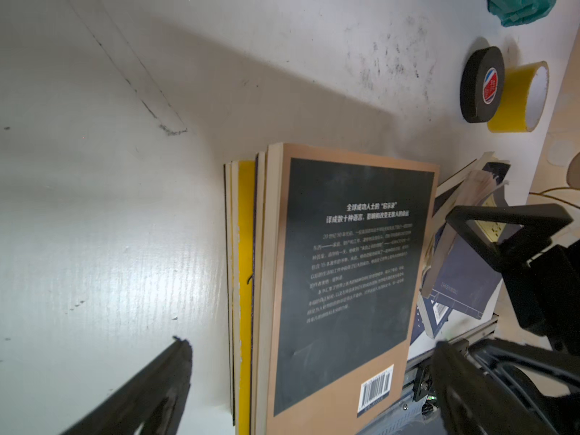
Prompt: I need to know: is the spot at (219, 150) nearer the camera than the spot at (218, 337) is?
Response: yes

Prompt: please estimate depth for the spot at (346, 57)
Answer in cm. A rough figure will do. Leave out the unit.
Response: 20

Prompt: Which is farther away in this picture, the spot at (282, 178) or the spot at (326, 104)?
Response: spot at (326, 104)

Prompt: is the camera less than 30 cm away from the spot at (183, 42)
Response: yes

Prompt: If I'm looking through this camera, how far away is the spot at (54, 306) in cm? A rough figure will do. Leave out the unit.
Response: 15

